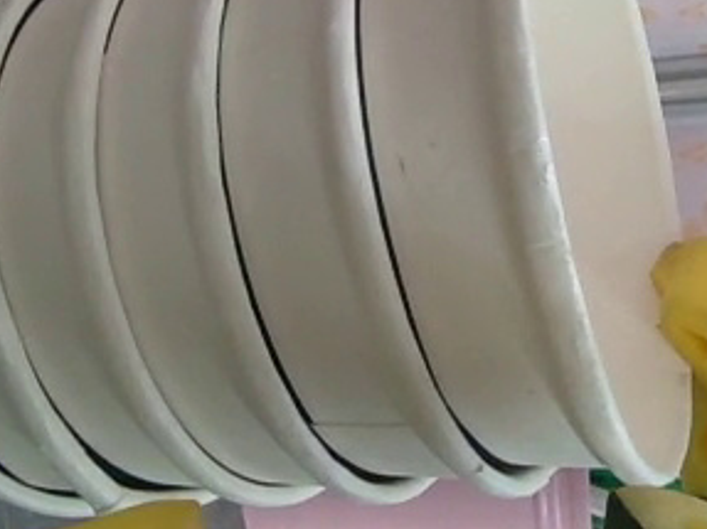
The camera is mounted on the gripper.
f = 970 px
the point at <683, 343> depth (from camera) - 146 millimetres
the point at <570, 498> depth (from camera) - 402 millimetres
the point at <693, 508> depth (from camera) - 85 millimetres
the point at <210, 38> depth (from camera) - 97 millimetres
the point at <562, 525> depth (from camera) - 404 millimetres
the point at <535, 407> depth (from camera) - 104 millimetres
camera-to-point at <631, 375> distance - 131 millimetres
